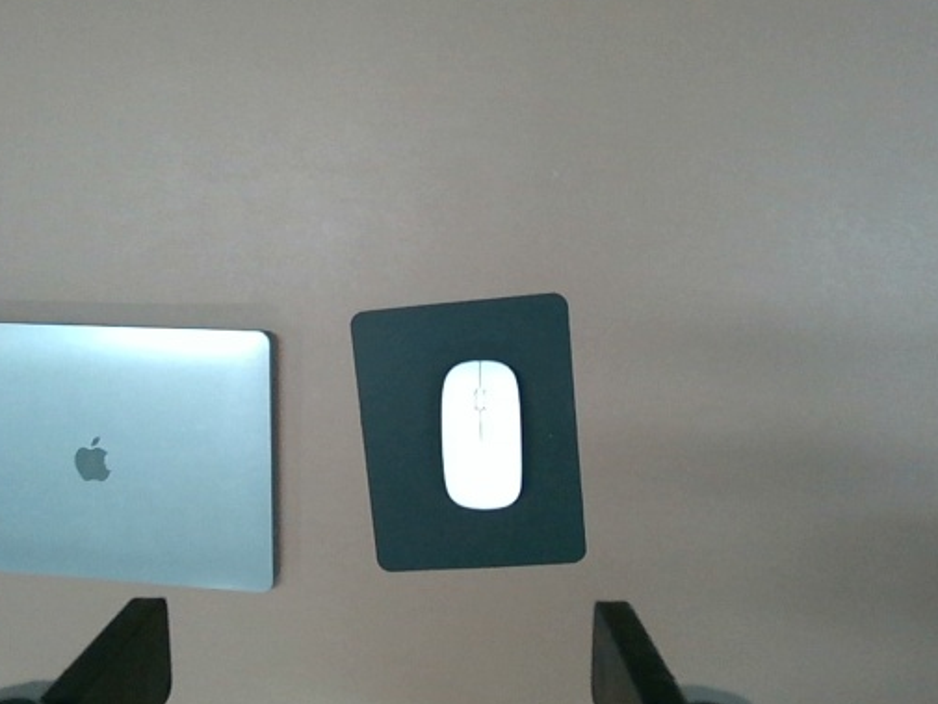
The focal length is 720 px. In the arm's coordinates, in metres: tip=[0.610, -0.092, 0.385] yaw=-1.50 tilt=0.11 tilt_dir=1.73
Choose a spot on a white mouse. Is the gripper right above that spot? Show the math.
White mouse: at (480, 396)
Where the gripper would land: (468, 401)
Gap right in the image ≈ 0.009 m
Gap up in the image ≈ 0.003 m
Image right, in the arm's axes = (cos(yaw), sin(yaw)) = (cos(-1.50), sin(-1.50)) = (0.071, -0.997)
Image up, in the arm's axes = (-sin(yaw), cos(yaw)) = (0.997, 0.071)
Move = gap right × image right + gap up × image up = 0.009 × (0.071, -0.997) + 0.003 × (0.997, 0.071) = (0.004, -0.009) m
Target = tip + move = (0.610, -0.092) + (0.004, -0.009) = (0.614, -0.101) m
Distance to move = √(0.004² + (-0.009)²) = 0.010 m
Lined up (within 0.02 m)? 0.010 < 0.02, so yes
